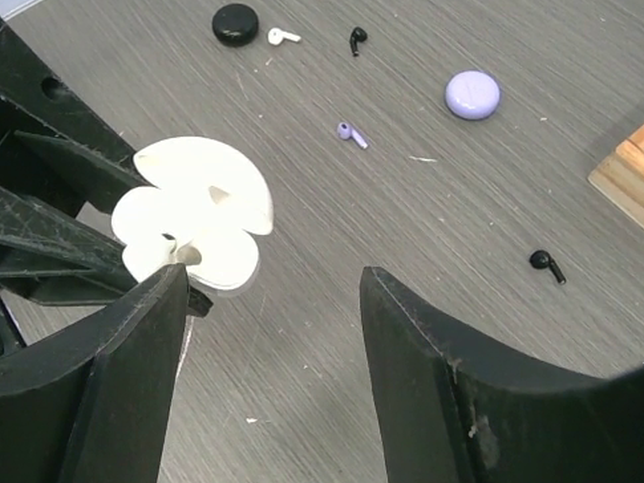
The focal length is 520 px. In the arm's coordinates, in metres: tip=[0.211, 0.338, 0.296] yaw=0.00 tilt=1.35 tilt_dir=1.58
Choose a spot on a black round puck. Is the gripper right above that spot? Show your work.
Black round puck: at (235, 21)
Spot straight below the gripper: (297, 404)
Offset right in the image ≈ -0.057 m
Offset up in the image ≈ 0.368 m
Image right, in the arm's axes = (cos(yaw), sin(yaw)) = (cos(0.00), sin(0.00)) = (1.000, 0.000)
Image up, in the arm's axes = (-sin(yaw), cos(yaw)) = (0.000, 1.000)
Move = offset right · image right + offset up · image up = -0.057 · (1.000, 0.000) + 0.368 · (0.000, 1.000) = (-0.057, 0.368) m
New position = tip + move = (0.211, 0.338) + (-0.057, 0.368) = (0.154, 0.706) m
Length of the move = √((-0.057)² + 0.368²) = 0.372 m
Lined up (within 0.02 m)? 0.372 ≥ 0.02, so no
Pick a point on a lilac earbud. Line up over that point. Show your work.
Lilac earbud: at (347, 132)
Spot straight below the gripper: (297, 404)
Offset right in the image ≈ 0.050 m
Offset up in the image ≈ 0.236 m
Image right, in the arm's axes = (cos(yaw), sin(yaw)) = (cos(0.00), sin(0.00)) = (1.000, 0.000)
Image up, in the arm's axes = (-sin(yaw), cos(yaw)) = (0.000, 1.000)
Move = offset right · image right + offset up · image up = 0.050 · (1.000, 0.000) + 0.236 · (0.000, 1.000) = (0.050, 0.236) m
New position = tip + move = (0.211, 0.338) + (0.050, 0.236) = (0.261, 0.574) m
Length of the move = √(0.050² + 0.236²) = 0.241 m
Lined up before the move (within 0.02 m)? 0.241 ≥ 0.02, so no
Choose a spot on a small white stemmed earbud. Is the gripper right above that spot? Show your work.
Small white stemmed earbud: at (276, 36)
Spot straight below the gripper: (297, 404)
Offset right in the image ≈ -0.015 m
Offset up in the image ≈ 0.358 m
Image right, in the arm's axes = (cos(yaw), sin(yaw)) = (cos(0.00), sin(0.00)) = (1.000, 0.000)
Image up, in the arm's axes = (-sin(yaw), cos(yaw)) = (0.000, 1.000)
Move = offset right · image right + offset up · image up = -0.015 · (1.000, 0.000) + 0.358 · (0.000, 1.000) = (-0.015, 0.358) m
New position = tip + move = (0.211, 0.338) + (-0.015, 0.358) = (0.196, 0.696) m
Length of the move = √((-0.015)² + 0.358²) = 0.358 m
Lined up (within 0.02 m)? 0.358 ≥ 0.02, so no
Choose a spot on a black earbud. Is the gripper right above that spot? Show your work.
Black earbud: at (359, 36)
Spot straight below the gripper: (297, 404)
Offset right in the image ≈ 0.069 m
Offset up in the image ≈ 0.353 m
Image right, in the arm's axes = (cos(yaw), sin(yaw)) = (cos(0.00), sin(0.00)) = (1.000, 0.000)
Image up, in the arm's axes = (-sin(yaw), cos(yaw)) = (0.000, 1.000)
Move = offset right · image right + offset up · image up = 0.069 · (1.000, 0.000) + 0.353 · (0.000, 1.000) = (0.069, 0.353) m
New position = tip + move = (0.211, 0.338) + (0.069, 0.353) = (0.280, 0.691) m
Length of the move = √(0.069² + 0.353²) = 0.360 m
Lined up (within 0.02 m)? 0.360 ≥ 0.02, so no
